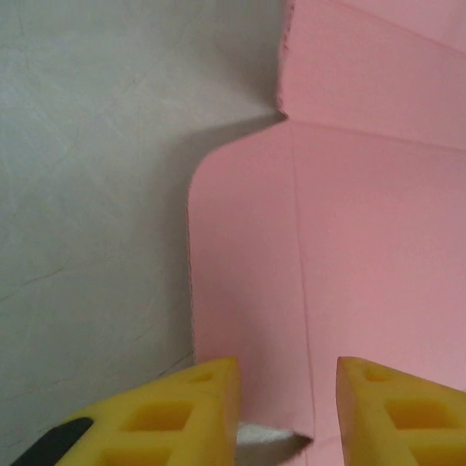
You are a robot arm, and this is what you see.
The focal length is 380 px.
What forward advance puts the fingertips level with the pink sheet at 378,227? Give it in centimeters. about 5.9 cm
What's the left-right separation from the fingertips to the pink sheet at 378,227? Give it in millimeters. 34 mm right
